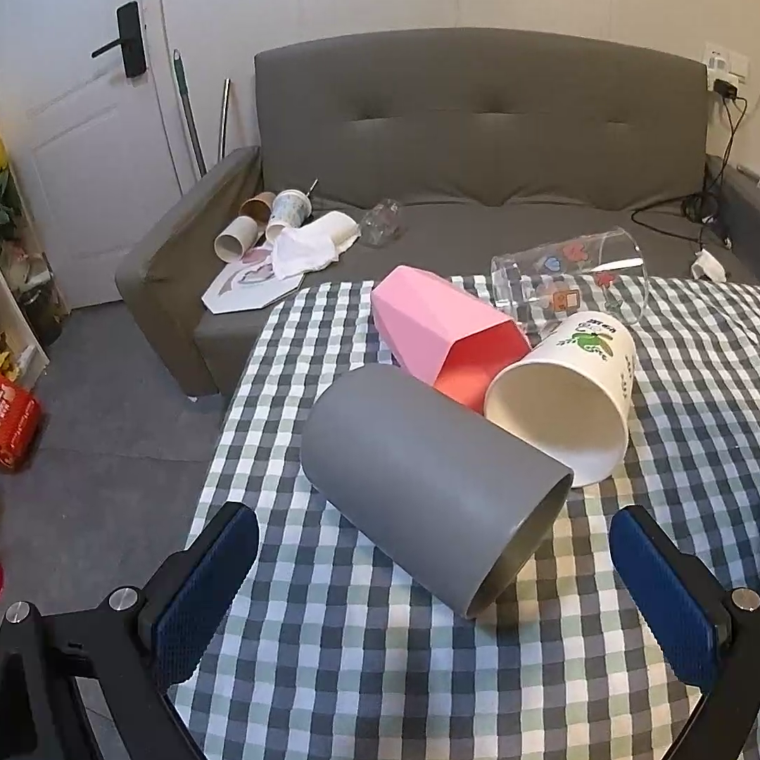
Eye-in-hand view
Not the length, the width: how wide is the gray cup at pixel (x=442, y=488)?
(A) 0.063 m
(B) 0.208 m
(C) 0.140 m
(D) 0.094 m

A

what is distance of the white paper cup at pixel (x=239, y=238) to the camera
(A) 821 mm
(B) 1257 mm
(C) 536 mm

A

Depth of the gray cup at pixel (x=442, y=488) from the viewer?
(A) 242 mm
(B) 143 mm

B

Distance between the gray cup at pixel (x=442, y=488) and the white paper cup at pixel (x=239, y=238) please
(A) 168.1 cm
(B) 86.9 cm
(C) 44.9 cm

B

